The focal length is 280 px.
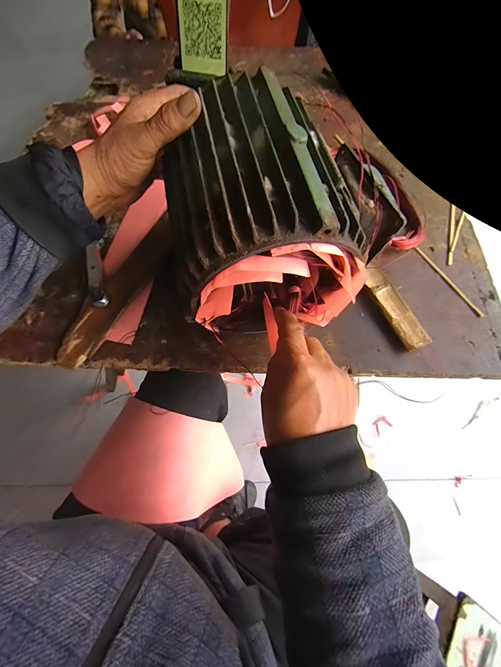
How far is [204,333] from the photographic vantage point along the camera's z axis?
1.187 feet

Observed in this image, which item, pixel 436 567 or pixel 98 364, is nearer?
pixel 98 364

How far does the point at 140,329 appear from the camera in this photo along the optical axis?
1.178ft

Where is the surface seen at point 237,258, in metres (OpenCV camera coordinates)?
(-0.010, -0.055, 0.200)

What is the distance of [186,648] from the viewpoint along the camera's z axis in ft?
0.57

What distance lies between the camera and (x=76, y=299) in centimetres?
37.2

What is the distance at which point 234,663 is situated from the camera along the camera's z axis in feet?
0.59

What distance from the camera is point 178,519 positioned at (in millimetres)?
418

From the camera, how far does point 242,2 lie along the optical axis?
1.813 ft

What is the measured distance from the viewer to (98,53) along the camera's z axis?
560 mm

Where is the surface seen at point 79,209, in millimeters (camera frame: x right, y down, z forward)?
(-158, -114, 254)

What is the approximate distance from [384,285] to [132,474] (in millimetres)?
443

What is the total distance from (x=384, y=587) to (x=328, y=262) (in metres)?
0.23

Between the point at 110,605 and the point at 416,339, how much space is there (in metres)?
0.38

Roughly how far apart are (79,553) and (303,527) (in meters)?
0.16

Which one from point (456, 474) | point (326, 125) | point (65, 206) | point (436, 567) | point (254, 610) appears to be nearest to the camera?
point (65, 206)

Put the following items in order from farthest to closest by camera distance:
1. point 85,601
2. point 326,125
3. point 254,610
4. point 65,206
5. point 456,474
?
point 456,474 > point 326,125 > point 254,610 > point 65,206 > point 85,601

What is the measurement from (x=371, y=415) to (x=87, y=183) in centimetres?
95.2

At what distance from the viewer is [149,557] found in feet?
0.70

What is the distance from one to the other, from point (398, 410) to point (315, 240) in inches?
35.14

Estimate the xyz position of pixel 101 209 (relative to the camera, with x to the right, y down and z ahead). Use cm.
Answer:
(-15.9, -13.3, 29.5)

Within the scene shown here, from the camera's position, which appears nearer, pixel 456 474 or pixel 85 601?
pixel 85 601

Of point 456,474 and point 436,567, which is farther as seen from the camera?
point 456,474
